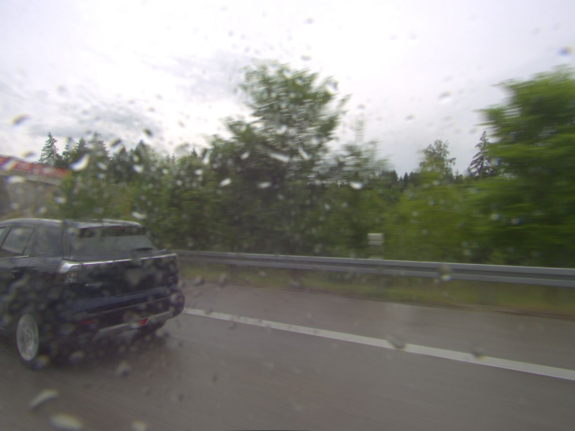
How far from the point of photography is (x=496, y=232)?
9.15 meters

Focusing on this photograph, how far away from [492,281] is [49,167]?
39806 mm

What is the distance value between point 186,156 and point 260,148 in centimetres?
445

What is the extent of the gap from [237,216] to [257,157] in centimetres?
255

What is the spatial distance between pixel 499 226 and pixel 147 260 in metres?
9.02

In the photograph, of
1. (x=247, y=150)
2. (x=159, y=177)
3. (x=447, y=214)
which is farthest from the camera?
(x=159, y=177)

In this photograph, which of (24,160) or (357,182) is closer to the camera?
(357,182)

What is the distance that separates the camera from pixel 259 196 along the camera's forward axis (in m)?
12.1

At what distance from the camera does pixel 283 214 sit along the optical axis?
12.3 meters

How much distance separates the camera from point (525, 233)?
971cm

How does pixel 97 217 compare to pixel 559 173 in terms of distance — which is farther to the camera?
pixel 97 217

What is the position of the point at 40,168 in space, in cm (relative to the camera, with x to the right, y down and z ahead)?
(-2454, -449, 3376)

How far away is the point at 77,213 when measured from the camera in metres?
18.6

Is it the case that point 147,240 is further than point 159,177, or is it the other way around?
point 159,177

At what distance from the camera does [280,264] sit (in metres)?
8.80

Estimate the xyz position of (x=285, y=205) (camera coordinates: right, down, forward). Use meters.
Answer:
(-0.11, -0.35, 12.76)

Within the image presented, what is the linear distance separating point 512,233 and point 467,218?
3.50ft

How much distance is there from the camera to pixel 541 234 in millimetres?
8652

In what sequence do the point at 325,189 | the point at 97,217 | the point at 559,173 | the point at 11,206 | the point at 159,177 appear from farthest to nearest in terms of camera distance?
1. the point at 11,206
2. the point at 97,217
3. the point at 159,177
4. the point at 325,189
5. the point at 559,173

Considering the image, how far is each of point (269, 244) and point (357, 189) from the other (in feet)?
12.1

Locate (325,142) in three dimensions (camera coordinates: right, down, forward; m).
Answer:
(1.28, -2.39, 12.16)

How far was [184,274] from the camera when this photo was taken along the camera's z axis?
9.58 feet

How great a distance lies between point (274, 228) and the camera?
11.1m
